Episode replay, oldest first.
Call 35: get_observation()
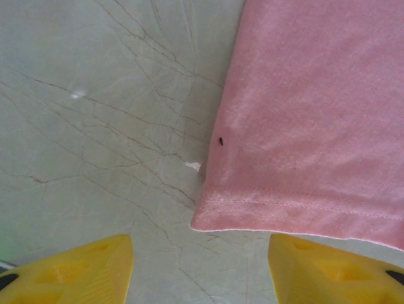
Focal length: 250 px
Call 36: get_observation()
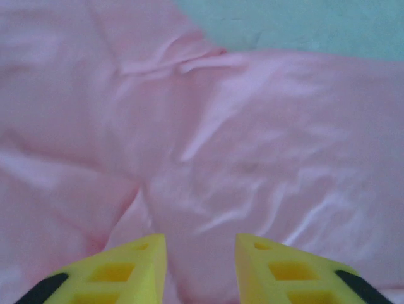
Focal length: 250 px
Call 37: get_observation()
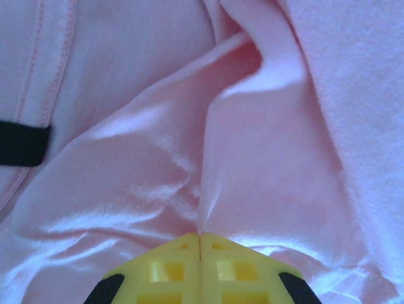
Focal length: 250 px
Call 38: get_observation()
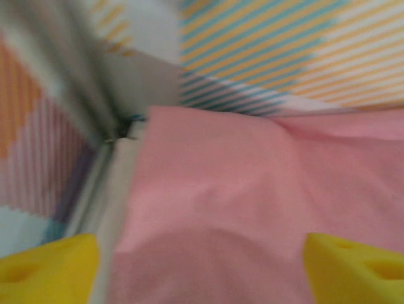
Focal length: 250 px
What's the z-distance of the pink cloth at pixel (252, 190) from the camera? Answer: Roughly 19.7 cm
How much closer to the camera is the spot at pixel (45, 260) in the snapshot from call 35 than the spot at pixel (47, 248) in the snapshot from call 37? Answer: 2.2 cm
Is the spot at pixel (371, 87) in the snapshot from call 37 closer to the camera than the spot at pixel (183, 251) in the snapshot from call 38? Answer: Yes
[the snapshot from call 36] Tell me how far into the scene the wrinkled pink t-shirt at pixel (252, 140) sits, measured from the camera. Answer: Roughly 20.8 cm
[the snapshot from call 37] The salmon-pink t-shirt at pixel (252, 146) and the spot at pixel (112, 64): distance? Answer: Roughly 6.5 cm
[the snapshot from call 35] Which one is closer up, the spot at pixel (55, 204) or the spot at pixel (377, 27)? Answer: The spot at pixel (377, 27)
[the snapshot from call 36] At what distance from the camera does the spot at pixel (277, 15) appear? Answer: Roughly 21.9 cm
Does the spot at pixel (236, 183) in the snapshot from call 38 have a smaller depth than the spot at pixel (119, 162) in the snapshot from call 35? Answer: No
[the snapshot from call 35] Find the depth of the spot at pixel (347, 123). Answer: Roughly 10.1 cm
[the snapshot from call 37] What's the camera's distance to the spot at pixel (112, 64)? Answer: Roughly 8.9 cm
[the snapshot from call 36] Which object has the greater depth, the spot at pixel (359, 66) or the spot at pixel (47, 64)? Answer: The spot at pixel (359, 66)
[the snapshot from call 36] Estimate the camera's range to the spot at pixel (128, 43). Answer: Roughly 19.3 cm
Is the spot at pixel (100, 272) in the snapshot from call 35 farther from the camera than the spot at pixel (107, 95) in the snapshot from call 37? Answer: No
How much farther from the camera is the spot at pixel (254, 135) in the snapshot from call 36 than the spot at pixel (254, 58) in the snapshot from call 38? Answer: 4.0 cm
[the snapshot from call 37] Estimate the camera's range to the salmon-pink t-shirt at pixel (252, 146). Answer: Roughly 10.8 cm
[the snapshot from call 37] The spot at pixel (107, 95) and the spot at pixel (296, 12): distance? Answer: Roughly 7.4 cm
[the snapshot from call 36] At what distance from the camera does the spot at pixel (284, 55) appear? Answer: Roughly 21.8 cm
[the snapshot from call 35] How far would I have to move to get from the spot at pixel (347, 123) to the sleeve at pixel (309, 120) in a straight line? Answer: Roughly 1.6 cm
